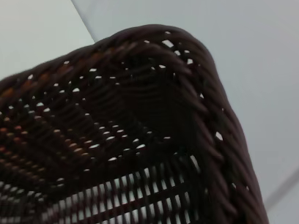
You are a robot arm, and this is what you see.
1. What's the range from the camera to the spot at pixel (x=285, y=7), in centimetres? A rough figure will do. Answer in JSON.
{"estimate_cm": 43}
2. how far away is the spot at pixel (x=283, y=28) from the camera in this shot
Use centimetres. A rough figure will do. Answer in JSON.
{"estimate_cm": 43}
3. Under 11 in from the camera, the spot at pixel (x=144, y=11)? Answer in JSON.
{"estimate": false}
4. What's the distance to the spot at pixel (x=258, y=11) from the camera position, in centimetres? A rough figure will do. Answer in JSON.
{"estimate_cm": 45}
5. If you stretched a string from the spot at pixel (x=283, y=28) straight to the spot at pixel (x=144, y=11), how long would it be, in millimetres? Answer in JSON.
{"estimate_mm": 220}
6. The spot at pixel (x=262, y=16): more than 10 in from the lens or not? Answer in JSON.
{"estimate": true}
